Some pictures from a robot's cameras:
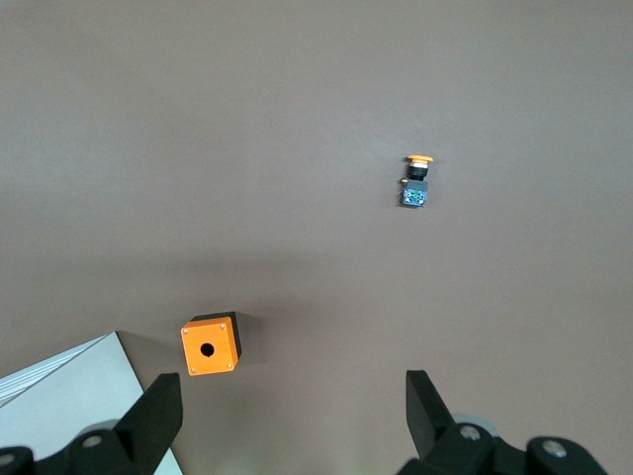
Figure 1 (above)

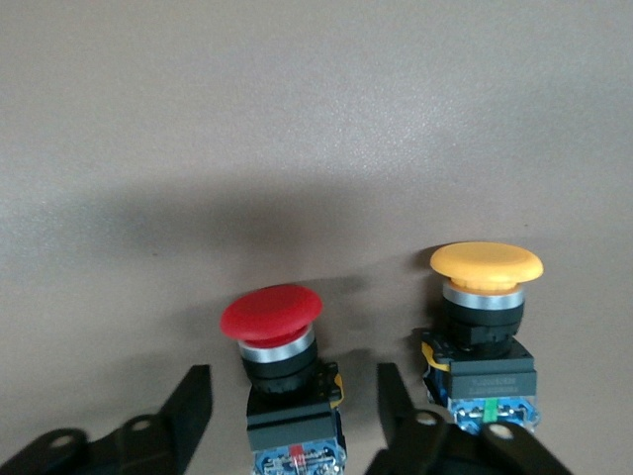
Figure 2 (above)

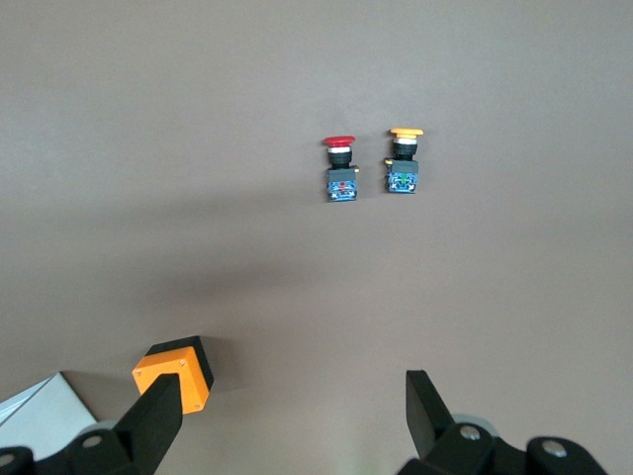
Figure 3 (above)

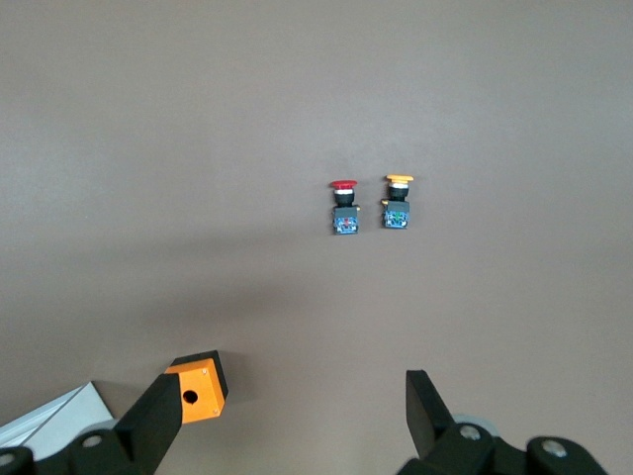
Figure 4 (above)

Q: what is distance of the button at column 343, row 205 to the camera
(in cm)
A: 56.4 cm.
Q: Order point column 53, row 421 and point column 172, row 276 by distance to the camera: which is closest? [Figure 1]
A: Point column 53, row 421.
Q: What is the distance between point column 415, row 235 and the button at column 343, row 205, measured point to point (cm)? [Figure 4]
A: 12.6 cm.
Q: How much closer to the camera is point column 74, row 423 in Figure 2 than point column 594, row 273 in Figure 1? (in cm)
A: 45.8 cm.
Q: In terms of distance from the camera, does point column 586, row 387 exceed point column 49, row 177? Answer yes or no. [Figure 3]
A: Yes.
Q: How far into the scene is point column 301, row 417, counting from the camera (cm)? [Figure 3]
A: 57.8 cm.
